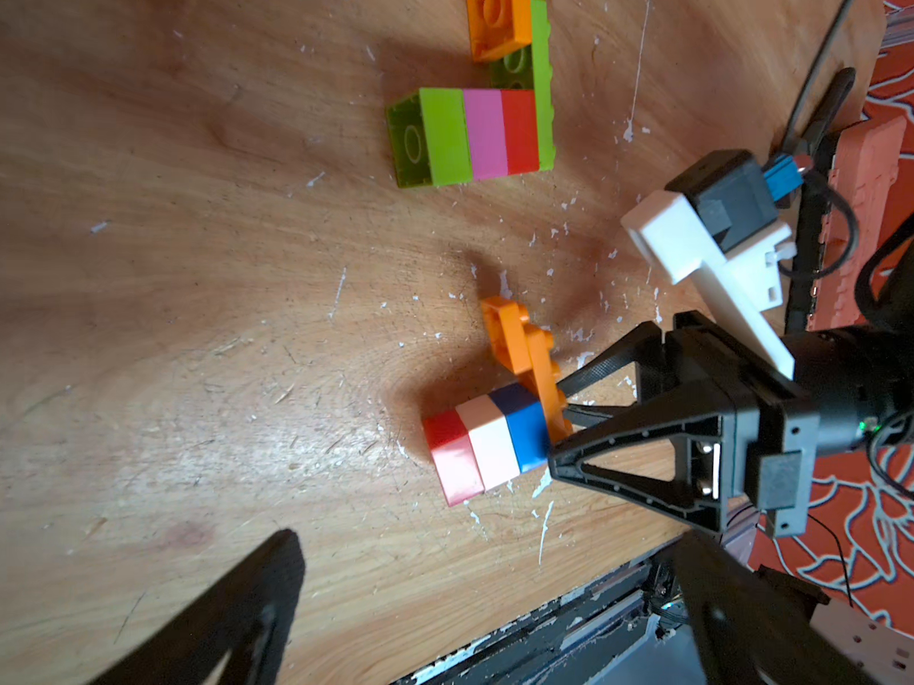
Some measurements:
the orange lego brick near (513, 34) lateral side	right
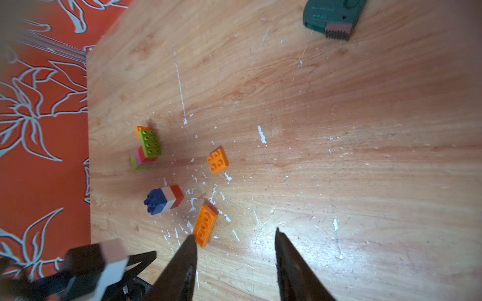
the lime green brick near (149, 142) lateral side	left
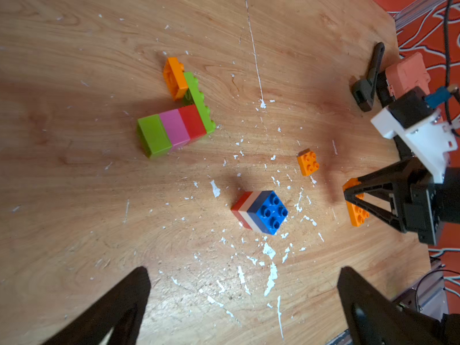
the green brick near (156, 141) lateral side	left
